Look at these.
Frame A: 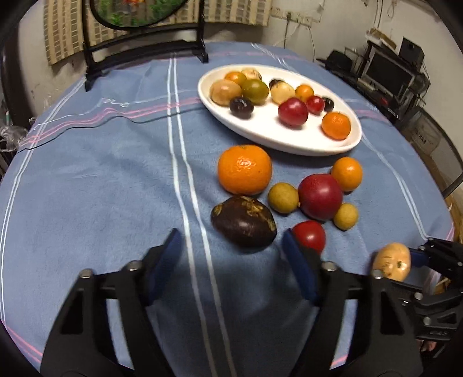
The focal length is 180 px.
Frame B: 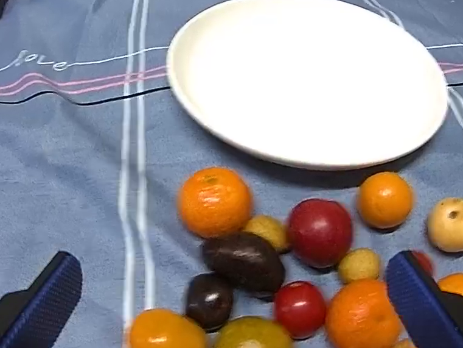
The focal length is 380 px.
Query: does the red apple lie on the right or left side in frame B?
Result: right
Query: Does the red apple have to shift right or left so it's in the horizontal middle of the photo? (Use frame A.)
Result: left
